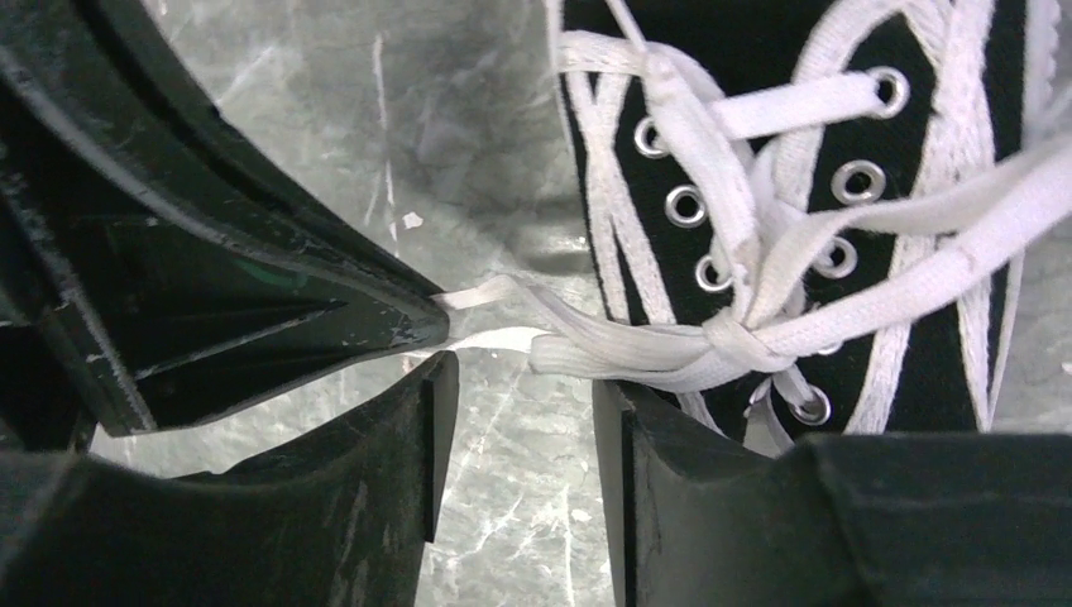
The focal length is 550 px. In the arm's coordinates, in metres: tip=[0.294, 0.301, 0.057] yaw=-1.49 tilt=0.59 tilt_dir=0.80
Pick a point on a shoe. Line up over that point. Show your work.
Shoe: pixel (809, 153)
Spot straight below the gripper: (587, 300)
Gap right in the image ≈ 0.059 m
Gap up in the image ≈ 0.061 m
Image right, in the arm's axes = (cos(yaw), sin(yaw)) = (cos(-1.49), sin(-1.49)) = (0.081, -0.997)
Image up, in the arm's axes = (-sin(yaw), cos(yaw)) = (0.997, 0.081)
Move = gap right × image right + gap up × image up = 0.059 × (0.081, -0.997) + 0.061 × (0.997, 0.081) = (0.066, -0.054) m
Target = tip + move = (0.294, 0.301) + (0.066, -0.054) = (0.360, 0.247) m
Length of the move = √(0.066² + (-0.054)²) = 0.085 m
Lined up to begin with (within 0.02 m)? 0.085 ≥ 0.02, so no
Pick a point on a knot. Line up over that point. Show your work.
Knot: pixel (735, 342)
Spot straight below the gripper: (587, 300)
Gap right in the image ≈ 0.053 m
Gap up in the image ≈ 0.030 m (as if seen from straight overhead; perspective puts the point's pixel below the landing spot)
Image right, in the arm's axes = (cos(yaw), sin(yaw)) = (cos(-1.49), sin(-1.49)) = (0.081, -0.997)
Image up, in the arm's axes = (-sin(yaw), cos(yaw)) = (0.997, 0.081)
Move = gap right × image right + gap up × image up = 0.053 × (0.081, -0.997) + 0.030 × (0.997, 0.081) = (0.034, -0.050) m
Target = tip + move = (0.294, 0.301) + (0.034, -0.050) = (0.328, 0.251) m
Length of the move = √(0.034² + (-0.050)²) = 0.060 m
Lined up to begin with (within 0.02 m)? 0.060 ≥ 0.02, so no
